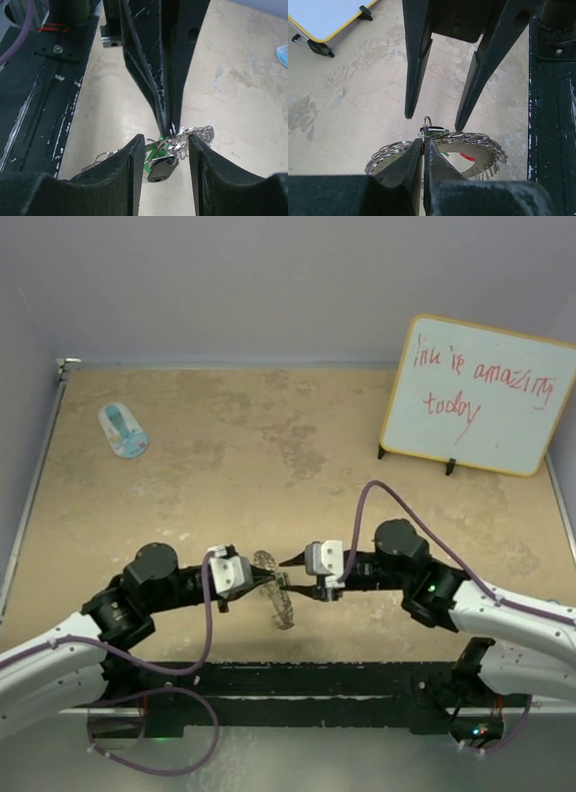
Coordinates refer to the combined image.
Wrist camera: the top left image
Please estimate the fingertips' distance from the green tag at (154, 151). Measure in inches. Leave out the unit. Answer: 1
